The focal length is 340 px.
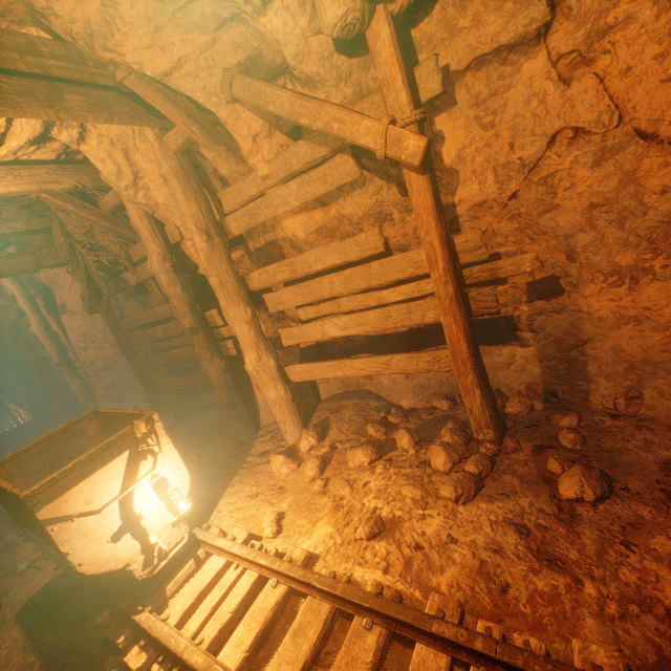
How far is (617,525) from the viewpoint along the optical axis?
227 centimetres

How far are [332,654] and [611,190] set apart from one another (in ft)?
12.4

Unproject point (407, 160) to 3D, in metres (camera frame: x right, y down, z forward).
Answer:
(0.51, -1.24, 2.39)

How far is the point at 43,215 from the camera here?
6.05 meters

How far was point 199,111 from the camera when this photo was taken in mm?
3303

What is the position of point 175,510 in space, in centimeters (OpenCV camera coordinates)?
(-129, 141, 271)

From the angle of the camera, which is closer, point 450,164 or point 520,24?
point 520,24

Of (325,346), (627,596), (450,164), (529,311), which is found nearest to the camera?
(627,596)

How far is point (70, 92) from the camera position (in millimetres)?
2820

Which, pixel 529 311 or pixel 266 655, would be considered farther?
pixel 529 311

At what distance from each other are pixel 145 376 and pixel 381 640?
20.7 feet

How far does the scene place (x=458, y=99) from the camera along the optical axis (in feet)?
9.05

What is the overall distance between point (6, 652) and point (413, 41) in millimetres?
6228

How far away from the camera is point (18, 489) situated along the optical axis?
7.81ft

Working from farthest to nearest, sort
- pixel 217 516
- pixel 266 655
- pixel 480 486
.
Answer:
pixel 217 516
pixel 480 486
pixel 266 655

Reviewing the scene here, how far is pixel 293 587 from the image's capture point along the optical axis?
2.54 m

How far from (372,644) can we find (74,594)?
120 inches

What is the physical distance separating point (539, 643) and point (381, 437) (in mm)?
2481

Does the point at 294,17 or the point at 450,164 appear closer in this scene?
the point at 294,17

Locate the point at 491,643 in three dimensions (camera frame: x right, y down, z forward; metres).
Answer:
(0.82, 1.62, 1.77)

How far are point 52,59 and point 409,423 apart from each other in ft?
15.5

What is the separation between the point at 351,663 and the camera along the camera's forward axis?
1.98m

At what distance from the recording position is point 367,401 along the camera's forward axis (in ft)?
16.1
